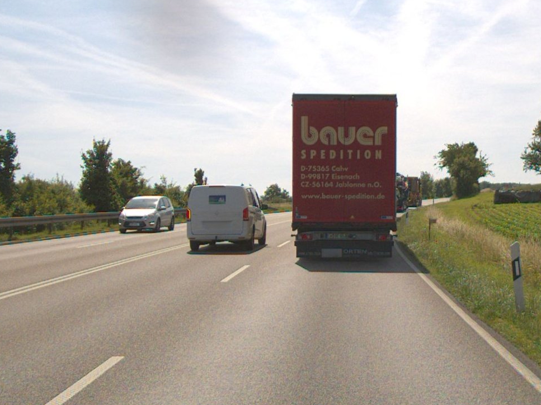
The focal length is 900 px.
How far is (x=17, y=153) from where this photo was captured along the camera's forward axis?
4236 cm

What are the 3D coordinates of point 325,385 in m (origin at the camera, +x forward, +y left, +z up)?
(7.43, -0.45, -1.44)

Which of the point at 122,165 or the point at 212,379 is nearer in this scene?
the point at 212,379

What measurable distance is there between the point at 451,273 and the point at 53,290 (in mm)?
7288

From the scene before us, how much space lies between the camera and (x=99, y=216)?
44.5 meters

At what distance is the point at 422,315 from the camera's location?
39.0 ft

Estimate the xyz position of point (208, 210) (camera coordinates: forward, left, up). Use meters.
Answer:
(25.01, 1.70, -0.20)

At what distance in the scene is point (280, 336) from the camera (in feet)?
33.2

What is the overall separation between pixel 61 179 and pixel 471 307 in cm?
3958

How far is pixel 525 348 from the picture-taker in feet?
30.4

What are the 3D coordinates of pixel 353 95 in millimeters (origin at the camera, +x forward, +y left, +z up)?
(22111, -2044, 2524)

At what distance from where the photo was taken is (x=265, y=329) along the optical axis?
10.7m

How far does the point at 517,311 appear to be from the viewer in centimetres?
1142

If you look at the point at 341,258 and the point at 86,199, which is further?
the point at 86,199

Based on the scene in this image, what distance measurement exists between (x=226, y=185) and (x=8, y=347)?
15554mm

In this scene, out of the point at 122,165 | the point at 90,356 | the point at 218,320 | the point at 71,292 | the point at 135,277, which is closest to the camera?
the point at 90,356

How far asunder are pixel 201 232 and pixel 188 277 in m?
7.20

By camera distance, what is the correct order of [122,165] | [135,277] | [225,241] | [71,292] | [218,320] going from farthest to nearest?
[122,165] > [225,241] > [135,277] > [71,292] > [218,320]

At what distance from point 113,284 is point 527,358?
9.43 m

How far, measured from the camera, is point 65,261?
23.0 meters

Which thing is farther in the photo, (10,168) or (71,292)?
(10,168)

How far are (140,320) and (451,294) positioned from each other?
17.7 feet

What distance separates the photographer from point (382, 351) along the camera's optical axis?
29.7ft
